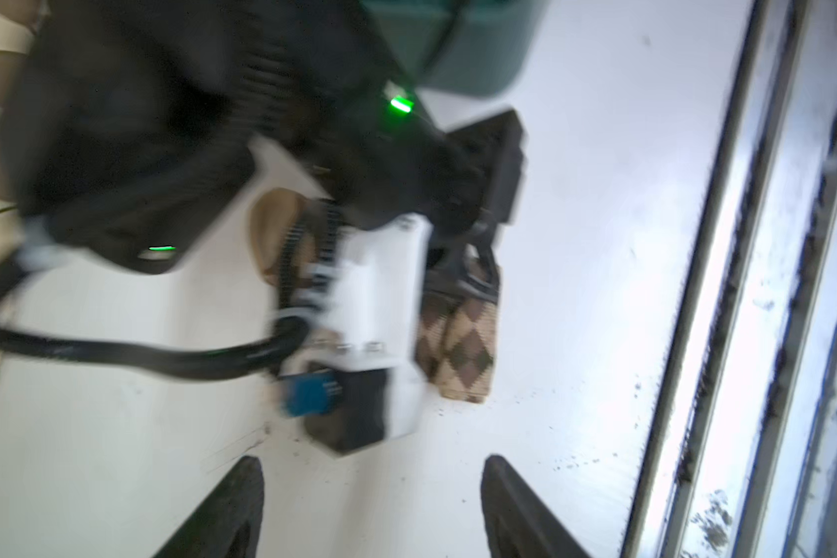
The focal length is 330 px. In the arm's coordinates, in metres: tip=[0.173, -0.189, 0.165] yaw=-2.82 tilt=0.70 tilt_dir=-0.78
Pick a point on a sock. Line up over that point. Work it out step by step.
Sock: at (460, 343)
Where the gripper would land: (415, 430)
Gap right in the picture ≈ 0.012 m
Gap up in the picture ≈ 0.034 m
Picture right, in the arm's axes = (cos(yaw), sin(yaw)) = (cos(-2.82), sin(-2.82)) = (-0.949, -0.316)
Picture up, in the arm's axes = (-sin(yaw), cos(yaw)) = (0.316, -0.949)
Move = gap right × picture right + gap up × picture up = 0.012 × (-0.949, -0.316) + 0.034 × (0.316, -0.949) = (-0.001, -0.036) m
Goal = tip + move = (0.173, -0.189) + (-0.001, -0.036) = (0.172, -0.225) m
Distance to move = √((-0.001)² + (-0.036)²) = 0.036 m
Lined up before moving (within 0.02 m)? 0.036 ≥ 0.02, so no
